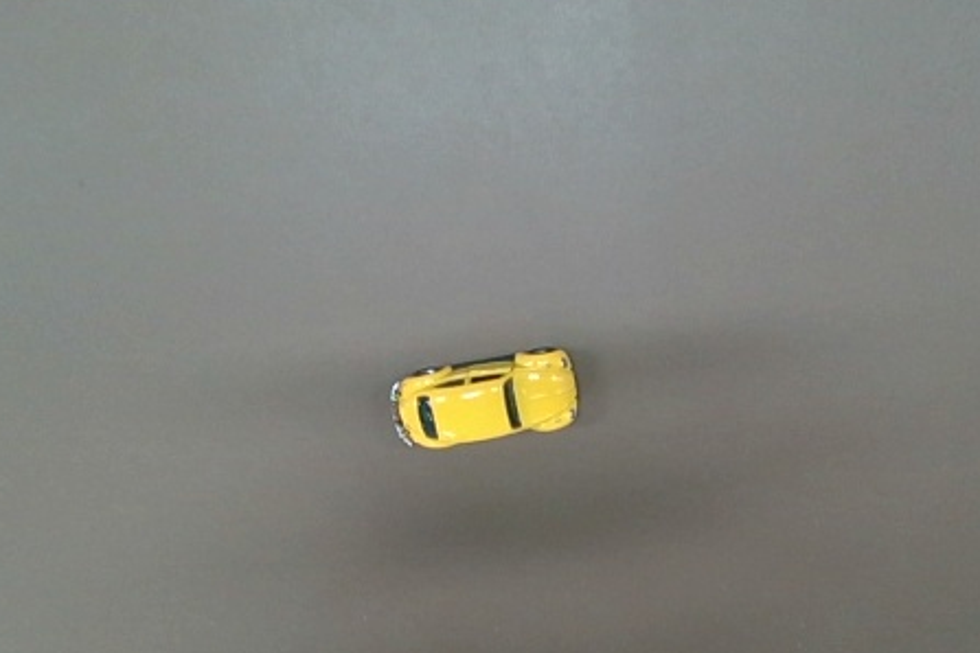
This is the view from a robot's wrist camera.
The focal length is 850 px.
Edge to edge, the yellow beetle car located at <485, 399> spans 4.6 cm.
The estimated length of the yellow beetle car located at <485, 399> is 10.7 cm.
